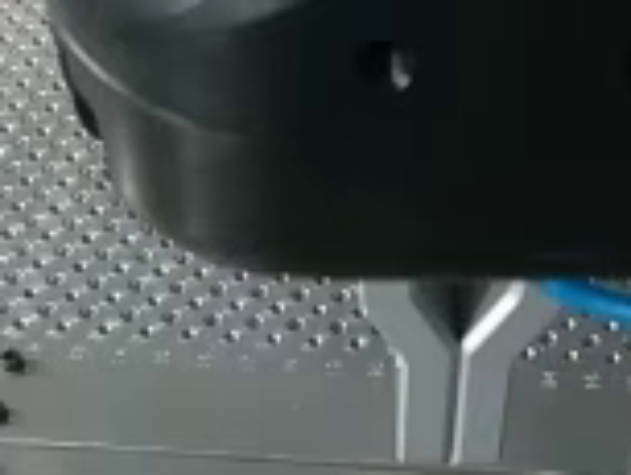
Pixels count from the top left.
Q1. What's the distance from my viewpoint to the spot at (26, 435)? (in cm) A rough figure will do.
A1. That's 55 centimetres.

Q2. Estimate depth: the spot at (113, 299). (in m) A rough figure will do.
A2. Its depth is about 0.61 metres.

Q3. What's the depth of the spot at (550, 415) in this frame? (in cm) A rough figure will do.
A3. Around 56 centimetres.

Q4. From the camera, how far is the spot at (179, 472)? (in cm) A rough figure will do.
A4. Looks like 53 centimetres.

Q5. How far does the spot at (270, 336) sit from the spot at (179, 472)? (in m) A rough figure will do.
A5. Roughly 0.09 metres in a straight line.

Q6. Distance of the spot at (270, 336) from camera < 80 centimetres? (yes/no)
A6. Yes

